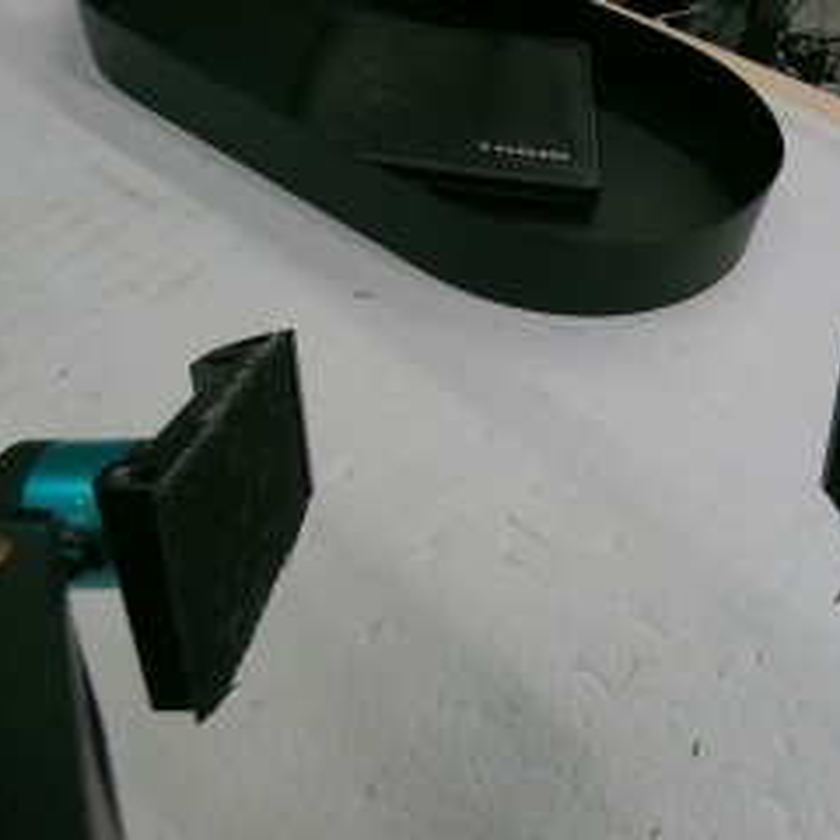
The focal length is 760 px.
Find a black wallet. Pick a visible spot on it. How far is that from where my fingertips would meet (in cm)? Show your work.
Where the fingertips would meet: at (566, 463), depth ≈ 11.2 cm
Black wallet: at (456, 110), depth ≈ 27.9 cm
Forward = object depth − fingertip depth = 27.9 − 11.2 = 16.7 cm
Right of the fingertips ≈ -2.7 cm
Down from the fingertips ≈ -12.0 cm
Total distance = √(forward² + right² + down²) = √(16.7² + (-2.7)² + (-12.0)²) = 20.7 cm
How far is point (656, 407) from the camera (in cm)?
22.0
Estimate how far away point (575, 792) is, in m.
0.151
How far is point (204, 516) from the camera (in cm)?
8.0
